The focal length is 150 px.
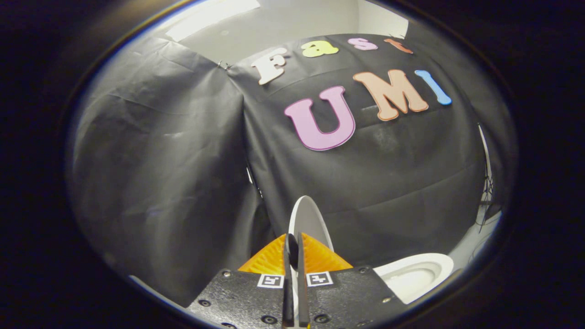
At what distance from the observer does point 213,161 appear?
0.449 m

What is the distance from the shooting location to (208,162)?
16.97 inches

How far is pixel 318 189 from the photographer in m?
0.572

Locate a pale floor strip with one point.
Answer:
[475,237]

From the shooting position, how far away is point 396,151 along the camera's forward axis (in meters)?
0.485

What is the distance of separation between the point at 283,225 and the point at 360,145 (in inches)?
18.80

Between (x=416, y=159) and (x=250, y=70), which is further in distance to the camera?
(x=250, y=70)

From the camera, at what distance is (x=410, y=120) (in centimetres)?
46.5

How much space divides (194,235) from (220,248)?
9.3 centimetres

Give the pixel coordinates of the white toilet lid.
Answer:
(307, 220)

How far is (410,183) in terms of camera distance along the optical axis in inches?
18.08

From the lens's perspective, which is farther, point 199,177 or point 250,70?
point 250,70

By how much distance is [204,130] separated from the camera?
0.477 m

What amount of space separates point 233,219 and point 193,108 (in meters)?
0.566

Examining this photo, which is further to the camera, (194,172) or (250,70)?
(250,70)

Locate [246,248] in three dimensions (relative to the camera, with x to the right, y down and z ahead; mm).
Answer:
(-164, 300, 386)

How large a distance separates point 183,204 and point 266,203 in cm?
33.6

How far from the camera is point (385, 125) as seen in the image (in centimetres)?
50.2

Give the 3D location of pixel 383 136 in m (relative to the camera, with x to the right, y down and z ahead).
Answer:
(0.348, -0.142, 0.504)
